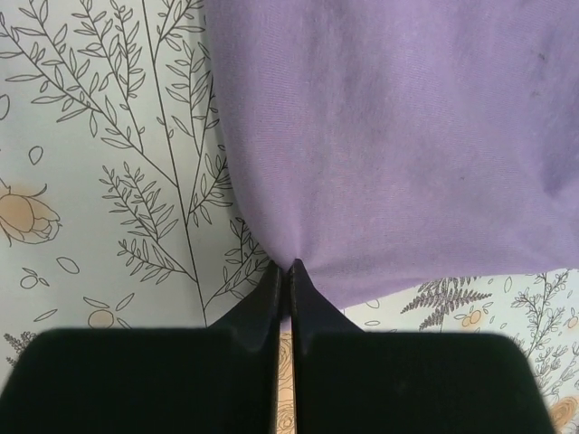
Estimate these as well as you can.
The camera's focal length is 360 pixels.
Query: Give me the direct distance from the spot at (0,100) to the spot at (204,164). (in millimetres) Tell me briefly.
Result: The distance from the spot at (0,100) to the spot at (204,164) is 62 mm.
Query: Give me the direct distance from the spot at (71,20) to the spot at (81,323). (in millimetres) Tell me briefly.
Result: The distance from the spot at (71,20) to the spot at (81,323) is 104 mm.
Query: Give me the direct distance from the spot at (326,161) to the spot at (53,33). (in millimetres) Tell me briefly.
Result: The distance from the spot at (326,161) to the spot at (53,33) is 96 mm.
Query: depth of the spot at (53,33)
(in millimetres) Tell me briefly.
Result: In camera coordinates, the spot at (53,33) has a depth of 103 mm.
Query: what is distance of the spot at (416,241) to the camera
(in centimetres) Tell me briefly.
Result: In camera coordinates, the spot at (416,241) has a depth of 16.5 cm.
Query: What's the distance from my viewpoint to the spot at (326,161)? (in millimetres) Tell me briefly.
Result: In this image, the depth of the spot at (326,161) is roughly 139 mm.
